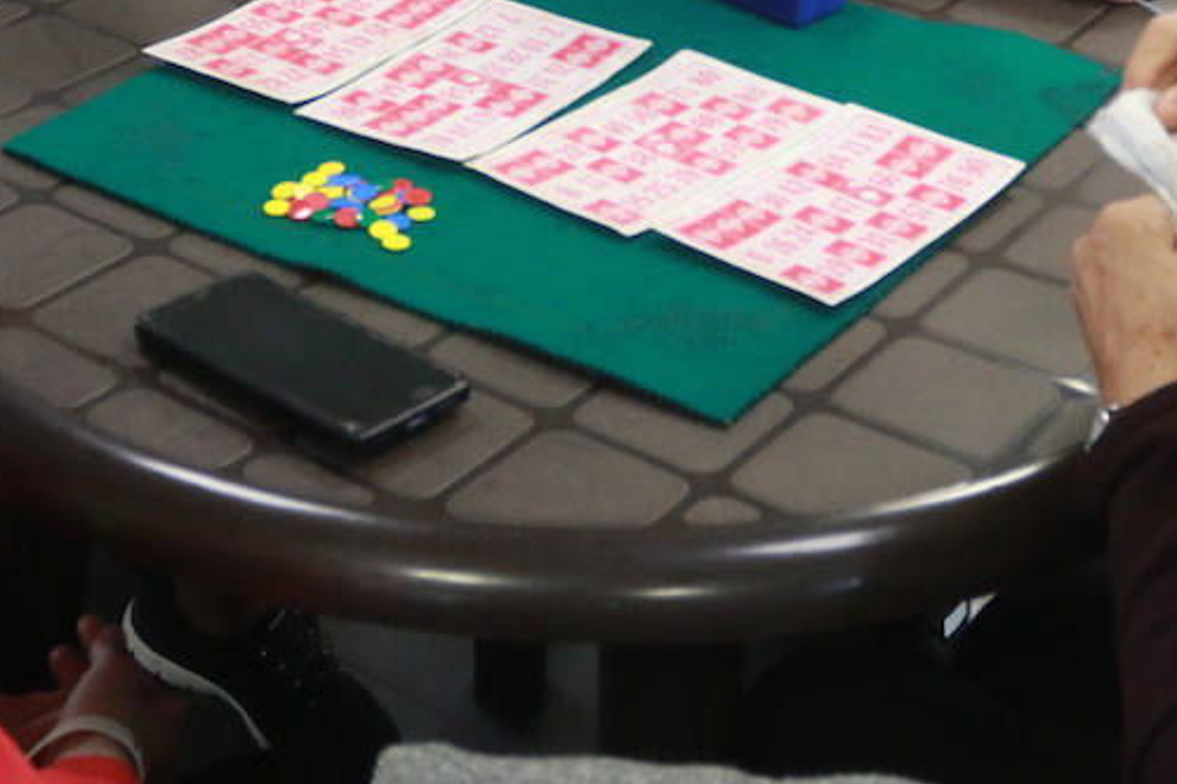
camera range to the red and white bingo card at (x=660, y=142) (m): 1.69
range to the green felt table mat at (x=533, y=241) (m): 1.60
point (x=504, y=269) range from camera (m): 1.57
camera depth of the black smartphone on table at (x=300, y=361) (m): 1.48
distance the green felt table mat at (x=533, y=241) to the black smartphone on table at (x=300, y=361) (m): 0.17
